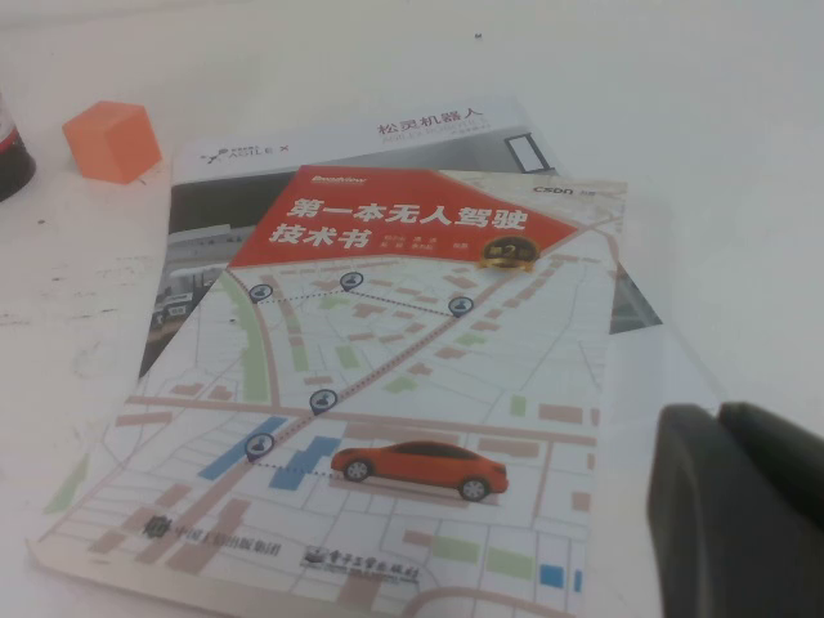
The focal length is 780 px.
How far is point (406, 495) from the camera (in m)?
0.262
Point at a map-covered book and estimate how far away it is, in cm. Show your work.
Position in the image: (358, 437)
Edges: (149, 371), (600, 416)
Apparent span = sqrt((600 - 149)^2 + (416 - 371)^2) = 453 px
True span ≈ 17.7 cm
Distance = focal length * true span / apparent span = 780 * 17.7 / 453 = 30.5 cm
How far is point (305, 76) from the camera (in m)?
0.581
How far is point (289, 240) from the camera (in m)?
0.379
